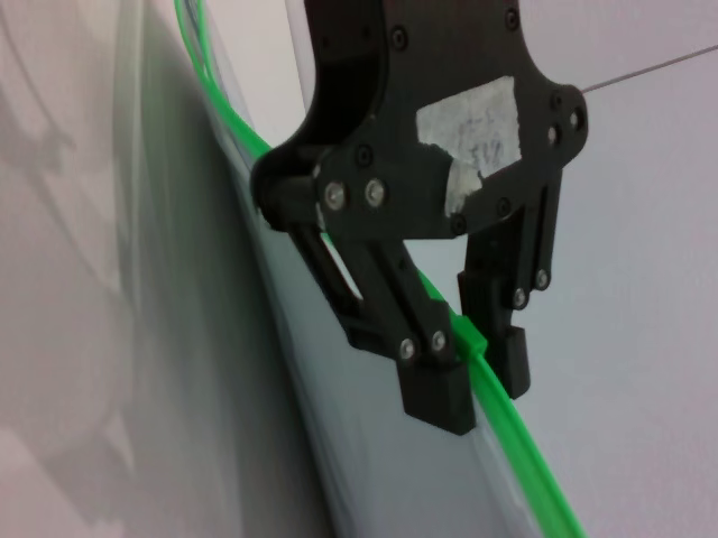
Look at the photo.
- Estimate the distance from the camera to the spot at pixel (591, 498). No need to be exact.
- Approximately 0.41 meters
- Please tell me the depth of the spot at pixel (699, 145) as seen from the camera. No need to be exact.
- Approximately 0.49 meters
- what is distance of the spot at pixel (699, 261) to the camera
No need to be exact.
- Approximately 0.45 meters
- Estimate the distance from the camera to the spot at pixel (590, 490). No need to be exact.
- Approximately 0.41 meters
- Give me the direct distance from the spot at pixel (631, 185) to the spot at pixel (699, 261). No need to be exact.
- Approximately 0.07 meters
- What depth does the camera see the spot at pixel (615, 241) at? No need to be exact.
- Approximately 0.47 meters
- Estimate how far from the lens the spot at pixel (631, 185) is. No need to be exact.
- Approximately 0.49 meters
- Estimate how far from the lens the spot at pixel (697, 239) is. No need to be exact.
- Approximately 0.46 meters
